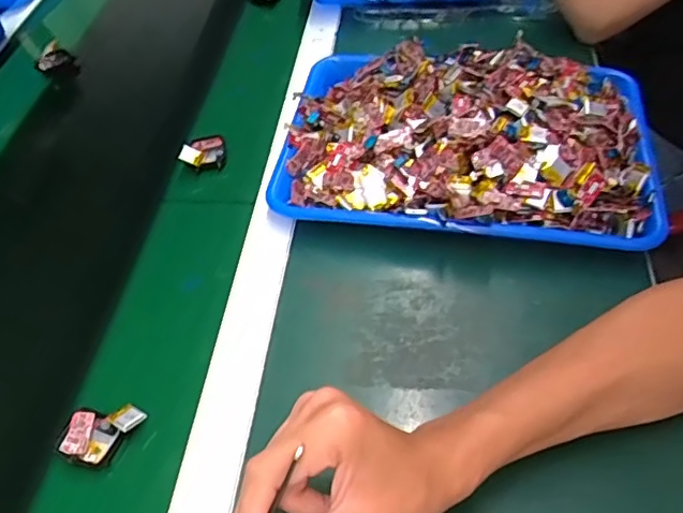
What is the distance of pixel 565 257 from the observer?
498 millimetres

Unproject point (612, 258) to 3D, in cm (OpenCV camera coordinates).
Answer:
(21.5, 0.1, 49.2)

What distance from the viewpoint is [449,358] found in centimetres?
45.7

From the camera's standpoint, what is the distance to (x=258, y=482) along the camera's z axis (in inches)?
11.55

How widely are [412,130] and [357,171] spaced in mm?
64

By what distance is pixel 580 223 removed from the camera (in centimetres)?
50.3

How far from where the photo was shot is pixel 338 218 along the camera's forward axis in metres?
0.522

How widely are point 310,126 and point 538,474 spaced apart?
365mm

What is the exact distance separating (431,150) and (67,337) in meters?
0.791

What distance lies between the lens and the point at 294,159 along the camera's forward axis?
56.5 cm

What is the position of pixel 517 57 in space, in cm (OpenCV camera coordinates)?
(16.5, -18.7, 58.4)

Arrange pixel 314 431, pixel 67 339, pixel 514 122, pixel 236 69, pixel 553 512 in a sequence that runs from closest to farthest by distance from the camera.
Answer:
pixel 314 431 → pixel 553 512 → pixel 514 122 → pixel 236 69 → pixel 67 339

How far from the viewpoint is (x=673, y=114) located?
0.812 meters

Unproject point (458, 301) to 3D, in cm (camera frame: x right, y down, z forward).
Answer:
(9.4, 3.6, 49.3)

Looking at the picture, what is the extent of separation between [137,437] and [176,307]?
112 mm

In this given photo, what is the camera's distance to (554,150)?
504 millimetres

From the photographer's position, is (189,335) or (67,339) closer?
(189,335)

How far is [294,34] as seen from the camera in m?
0.851

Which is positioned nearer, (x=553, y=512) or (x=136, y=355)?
(x=553, y=512)

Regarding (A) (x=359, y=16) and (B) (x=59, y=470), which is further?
(A) (x=359, y=16)

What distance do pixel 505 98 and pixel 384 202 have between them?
159mm

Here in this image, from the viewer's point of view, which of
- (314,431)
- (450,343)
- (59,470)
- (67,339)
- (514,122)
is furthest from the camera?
(67,339)

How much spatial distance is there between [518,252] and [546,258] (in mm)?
22
